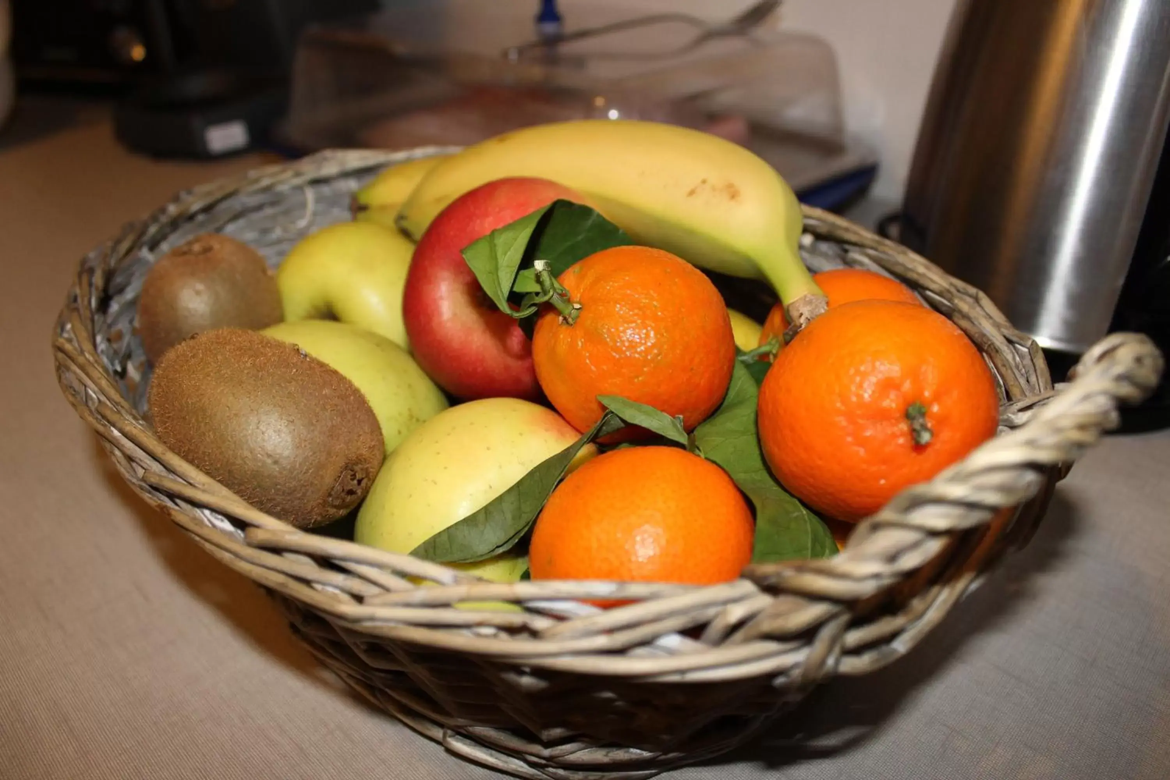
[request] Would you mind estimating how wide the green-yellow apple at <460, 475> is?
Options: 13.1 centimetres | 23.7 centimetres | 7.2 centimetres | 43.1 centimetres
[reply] 7.2 centimetres
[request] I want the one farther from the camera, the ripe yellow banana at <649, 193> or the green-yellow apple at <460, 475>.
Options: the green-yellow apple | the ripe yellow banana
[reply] the ripe yellow banana
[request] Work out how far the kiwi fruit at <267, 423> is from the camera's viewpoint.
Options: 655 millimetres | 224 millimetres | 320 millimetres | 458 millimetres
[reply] 320 millimetres
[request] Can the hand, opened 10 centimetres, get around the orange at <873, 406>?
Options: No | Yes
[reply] Yes
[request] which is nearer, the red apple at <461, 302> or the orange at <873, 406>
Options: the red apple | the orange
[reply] the orange
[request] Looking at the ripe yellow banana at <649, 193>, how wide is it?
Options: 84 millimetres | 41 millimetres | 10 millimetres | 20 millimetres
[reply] 41 millimetres
